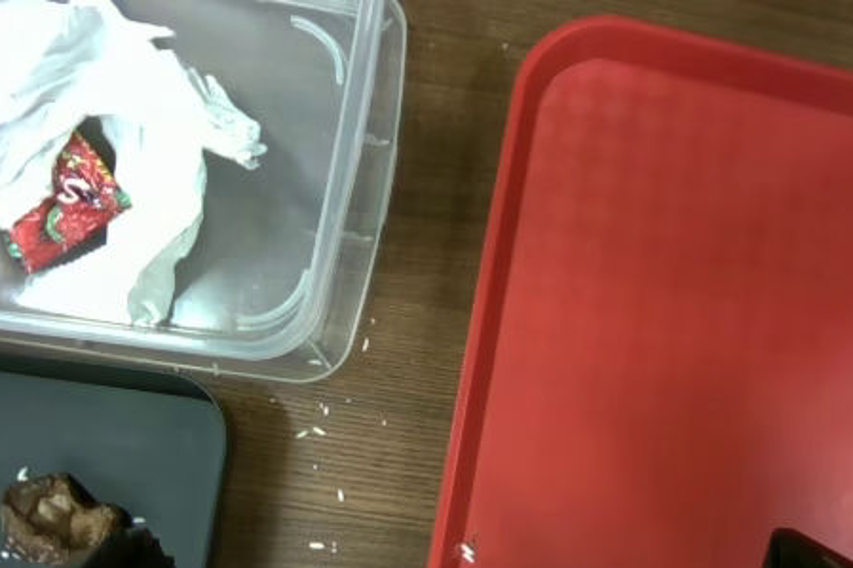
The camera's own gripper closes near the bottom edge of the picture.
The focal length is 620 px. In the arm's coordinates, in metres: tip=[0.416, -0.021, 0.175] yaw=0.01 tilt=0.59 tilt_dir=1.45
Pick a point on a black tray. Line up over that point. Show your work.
Black tray: at (143, 411)
Spot straight below the gripper: (424, 472)
Gap right in the image: about -0.121 m
Gap up in the image: about 0.025 m
Image right, in the arm's axes = (cos(yaw), sin(yaw)) = (cos(0.01), sin(0.01)) = (1.000, 0.010)
Image up, in the arm's axes = (-sin(yaw), cos(yaw)) = (-0.010, 1.000)
Move = gap right * image right + gap up * image up = -0.121 * (1.000, 0.010) + 0.025 * (-0.010, 1.000) = (-0.121, 0.024) m
Goal = tip + move = (0.416, -0.021) + (-0.121, 0.024) = (0.295, 0.003) m
Distance to move = sqrt((-0.121)^2 + 0.024^2) = 0.123 m
Lined up already (within 0.02 m)? 0.123 >= 0.02, so no
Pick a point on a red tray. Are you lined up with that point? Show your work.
Red tray: at (715, 285)
Spot straight below the gripper: (424, 472)
Gap right in the image: about 0.139 m
Gap up in the image: about 0.089 m
Image right, in the arm's axes = (cos(yaw), sin(yaw)) = (cos(0.01), sin(0.01)) = (1.000, 0.010)
Image up, in the arm's axes = (-sin(yaw), cos(yaw)) = (-0.010, 1.000)
Move = gap right * image right + gap up * image up = 0.139 * (1.000, 0.010) + 0.089 * (-0.010, 1.000) = (0.138, 0.090) m
Goal = tip + move = (0.416, -0.021) + (0.138, 0.090) = (0.554, 0.069) m
Distance to move = sqrt(0.138^2 + 0.090^2) = 0.165 m
Lined up (within 0.02 m)? 0.165 >= 0.02, so no
